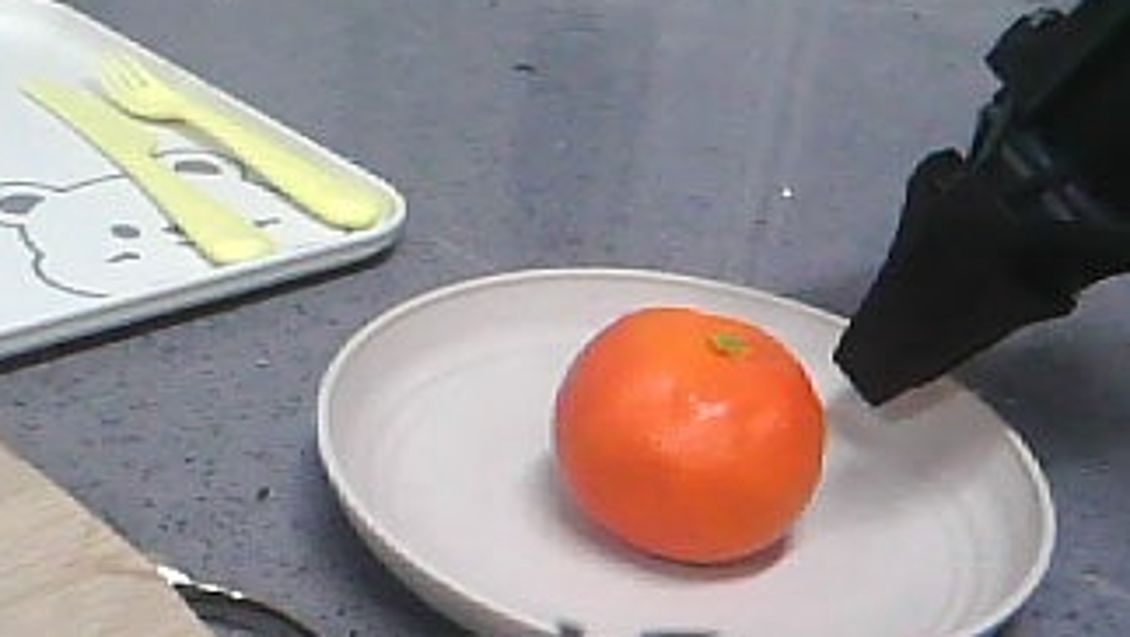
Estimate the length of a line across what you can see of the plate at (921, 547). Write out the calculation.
Physical size ~ 19.3 cm
Edges: (318, 430), (1052, 537)
Size in pixels = sqrt((1052 - 318)**2 + (537 - 430)**2) = 742 px
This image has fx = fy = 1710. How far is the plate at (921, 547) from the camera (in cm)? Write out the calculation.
Depth = focal length * physical size / size in pixels = 1710 * 19.3 / 742 = 44.5 cm
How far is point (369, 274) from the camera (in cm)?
58.1
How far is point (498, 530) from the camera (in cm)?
45.0
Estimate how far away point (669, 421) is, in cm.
42.3
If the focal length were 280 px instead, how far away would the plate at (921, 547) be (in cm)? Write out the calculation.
Depth = focal length * physical size / size in pixels = 280 * 19.3 / 742 = 7.3 cm
